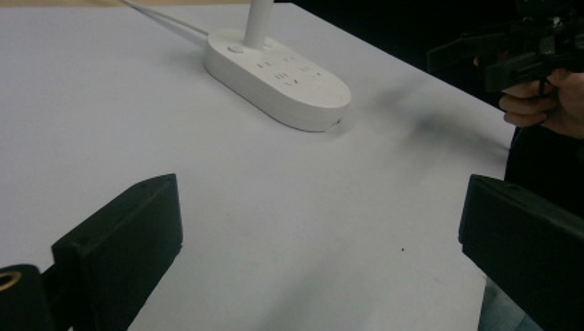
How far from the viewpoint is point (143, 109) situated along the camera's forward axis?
254 millimetres

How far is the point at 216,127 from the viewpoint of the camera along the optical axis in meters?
0.264

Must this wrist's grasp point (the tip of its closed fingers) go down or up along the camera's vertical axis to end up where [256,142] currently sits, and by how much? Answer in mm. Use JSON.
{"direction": "up", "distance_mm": 28}

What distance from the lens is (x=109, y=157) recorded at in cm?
20.7

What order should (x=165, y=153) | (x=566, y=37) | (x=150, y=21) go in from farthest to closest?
(x=150, y=21) > (x=566, y=37) > (x=165, y=153)

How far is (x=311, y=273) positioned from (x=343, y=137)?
6.49 inches

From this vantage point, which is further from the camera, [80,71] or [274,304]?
[80,71]

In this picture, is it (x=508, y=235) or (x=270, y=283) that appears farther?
(x=270, y=283)

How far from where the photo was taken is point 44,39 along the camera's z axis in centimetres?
28.9

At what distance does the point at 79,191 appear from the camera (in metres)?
0.182

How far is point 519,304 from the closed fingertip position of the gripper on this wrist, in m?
0.067

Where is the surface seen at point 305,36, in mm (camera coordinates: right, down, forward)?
(22, -221, 510)

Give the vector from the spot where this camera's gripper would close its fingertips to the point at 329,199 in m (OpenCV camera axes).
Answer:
(0.020, 0.019, 0.125)

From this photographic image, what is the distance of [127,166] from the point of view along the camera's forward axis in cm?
20.6

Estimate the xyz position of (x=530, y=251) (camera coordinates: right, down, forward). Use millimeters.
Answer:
(55, 20, 68)

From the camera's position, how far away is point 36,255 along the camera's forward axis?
150 mm

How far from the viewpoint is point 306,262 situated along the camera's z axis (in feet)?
0.623

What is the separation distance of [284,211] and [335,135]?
12.3 cm

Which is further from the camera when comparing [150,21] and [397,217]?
[150,21]

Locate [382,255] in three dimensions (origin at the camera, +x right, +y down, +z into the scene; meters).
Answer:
(0.064, 0.063, 0.211)

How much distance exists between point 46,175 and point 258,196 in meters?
0.133

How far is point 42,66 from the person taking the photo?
0.258 m

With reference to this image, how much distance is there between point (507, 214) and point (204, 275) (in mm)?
146

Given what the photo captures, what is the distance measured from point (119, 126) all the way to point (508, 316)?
0.310 meters

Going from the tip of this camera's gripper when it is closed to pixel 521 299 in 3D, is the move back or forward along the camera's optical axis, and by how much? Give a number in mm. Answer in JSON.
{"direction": "back", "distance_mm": 43}

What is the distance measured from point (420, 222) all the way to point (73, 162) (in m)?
0.261

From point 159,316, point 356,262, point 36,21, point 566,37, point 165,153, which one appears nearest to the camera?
point 159,316
